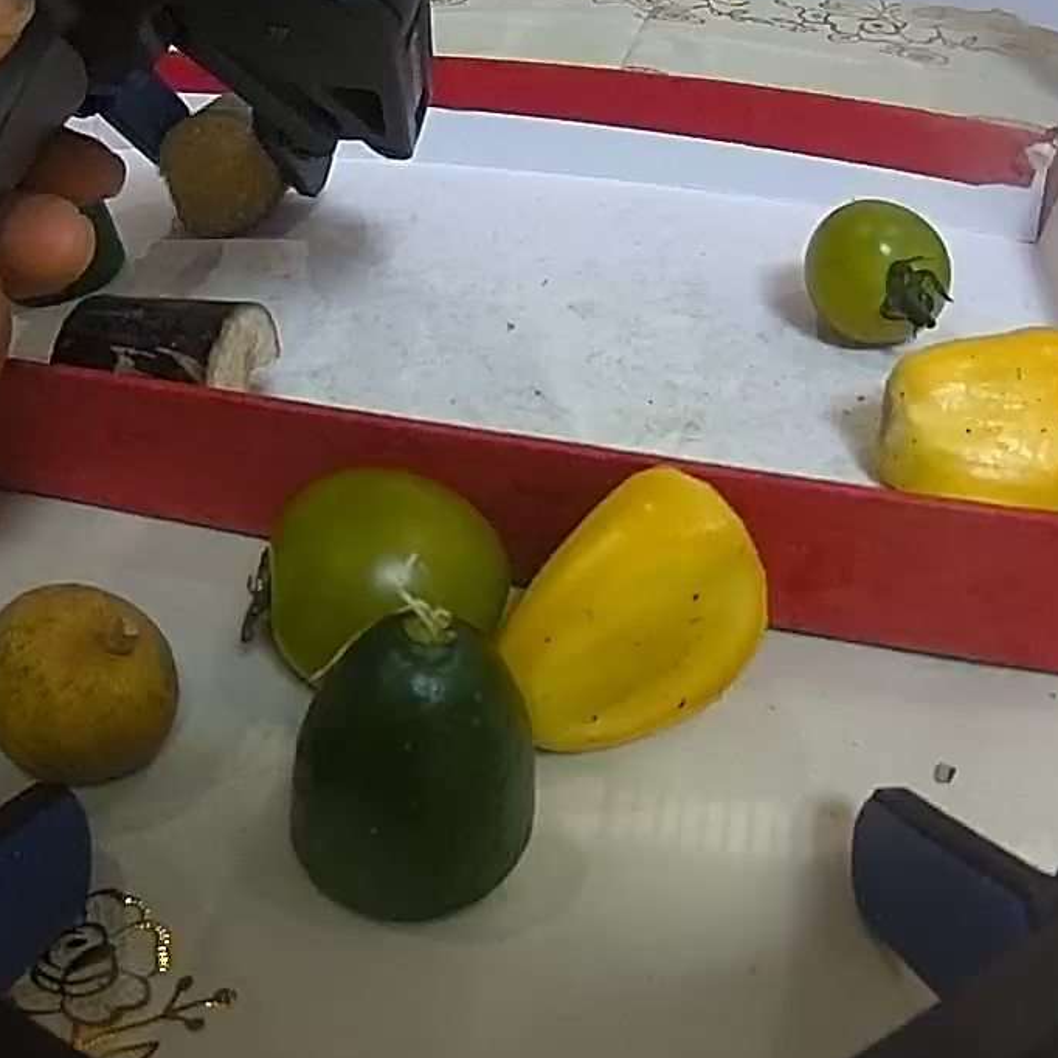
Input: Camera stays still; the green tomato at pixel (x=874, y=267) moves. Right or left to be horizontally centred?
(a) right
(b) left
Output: (b)
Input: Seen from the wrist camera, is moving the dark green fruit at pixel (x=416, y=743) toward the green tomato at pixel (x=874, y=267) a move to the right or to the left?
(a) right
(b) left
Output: (a)
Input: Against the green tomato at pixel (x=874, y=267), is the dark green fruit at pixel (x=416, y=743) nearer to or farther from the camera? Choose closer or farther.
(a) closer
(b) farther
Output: (a)
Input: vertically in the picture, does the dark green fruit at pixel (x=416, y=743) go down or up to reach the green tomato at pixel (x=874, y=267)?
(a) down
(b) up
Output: (b)
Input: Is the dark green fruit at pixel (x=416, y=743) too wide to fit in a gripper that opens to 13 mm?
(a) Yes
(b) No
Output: (a)
